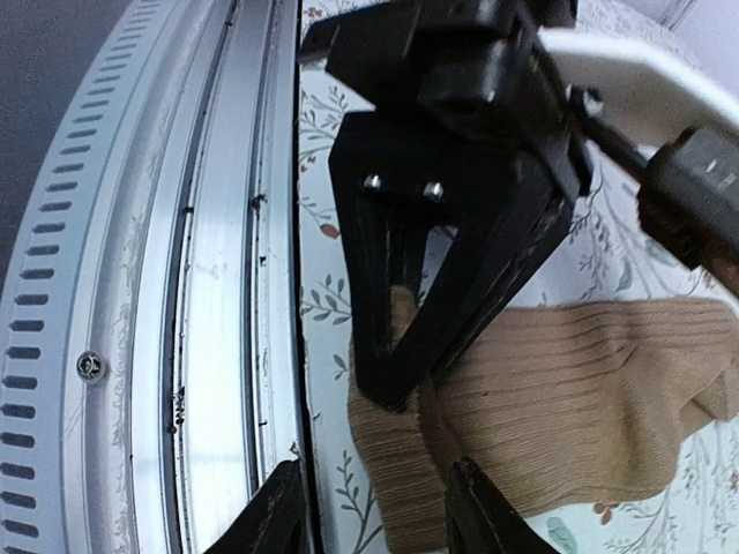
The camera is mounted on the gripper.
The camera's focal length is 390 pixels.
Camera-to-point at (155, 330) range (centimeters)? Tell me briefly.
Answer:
Approximately 12.6 centimetres.
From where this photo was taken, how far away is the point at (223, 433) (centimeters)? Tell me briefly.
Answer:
Depth: 11.8 centimetres.
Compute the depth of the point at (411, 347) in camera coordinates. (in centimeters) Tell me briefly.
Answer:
10.5 centimetres.
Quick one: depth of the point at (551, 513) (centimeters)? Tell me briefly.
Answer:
That's 12.6 centimetres.
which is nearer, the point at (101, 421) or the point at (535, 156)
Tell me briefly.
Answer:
It's the point at (535, 156).
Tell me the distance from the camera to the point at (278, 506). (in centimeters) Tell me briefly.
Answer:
7.2 centimetres or so.
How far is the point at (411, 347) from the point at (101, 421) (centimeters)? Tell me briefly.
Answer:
The distance is about 10.8 centimetres.
